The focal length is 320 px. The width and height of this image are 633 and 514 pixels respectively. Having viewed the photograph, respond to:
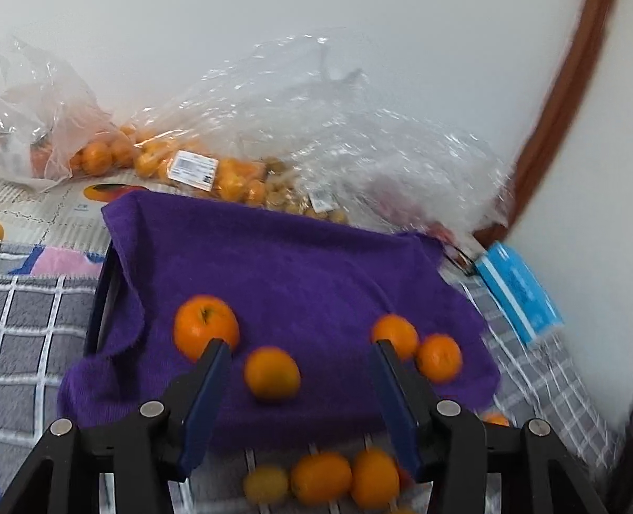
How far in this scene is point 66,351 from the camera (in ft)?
0.49

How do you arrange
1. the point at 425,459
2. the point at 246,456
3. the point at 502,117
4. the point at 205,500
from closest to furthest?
the point at 425,459 < the point at 205,500 < the point at 246,456 < the point at 502,117

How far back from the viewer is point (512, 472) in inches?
2.22

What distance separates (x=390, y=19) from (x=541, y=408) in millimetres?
552

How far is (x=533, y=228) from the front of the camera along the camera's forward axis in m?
0.60

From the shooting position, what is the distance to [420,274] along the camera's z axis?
1.172ft

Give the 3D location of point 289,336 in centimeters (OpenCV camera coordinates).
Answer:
(-2.0, 6.2, 24.4)

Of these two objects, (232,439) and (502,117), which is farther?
(502,117)

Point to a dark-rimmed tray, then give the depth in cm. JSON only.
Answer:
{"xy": [99, 304], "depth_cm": 16.7}

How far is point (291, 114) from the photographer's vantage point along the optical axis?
0.38m

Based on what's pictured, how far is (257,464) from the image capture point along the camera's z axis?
0.16 meters

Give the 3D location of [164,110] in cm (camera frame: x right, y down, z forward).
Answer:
(-17.7, -17.5, 32.2)

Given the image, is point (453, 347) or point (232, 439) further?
point (453, 347)

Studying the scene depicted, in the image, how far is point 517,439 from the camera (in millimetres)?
62

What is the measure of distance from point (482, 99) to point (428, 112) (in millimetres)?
128

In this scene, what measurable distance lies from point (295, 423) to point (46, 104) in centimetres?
30.0

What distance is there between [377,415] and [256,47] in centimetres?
36.6

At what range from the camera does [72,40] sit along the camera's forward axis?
0.839ft
